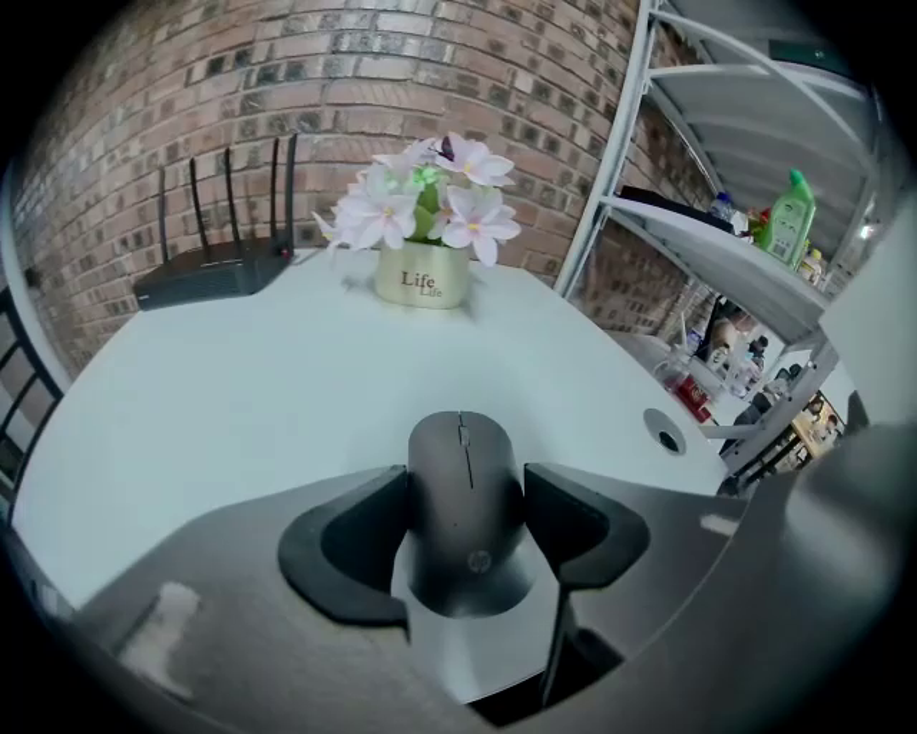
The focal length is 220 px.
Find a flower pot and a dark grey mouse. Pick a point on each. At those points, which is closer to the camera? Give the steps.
Flower pot: at (427, 275), depth ~ 24.3 cm
Dark grey mouse: at (463, 485), depth ~ 10.0 cm
Depths: 10.0 < 24.3
Answer: dark grey mouse
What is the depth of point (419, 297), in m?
0.26
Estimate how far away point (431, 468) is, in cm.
10.6
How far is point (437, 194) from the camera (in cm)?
16.7
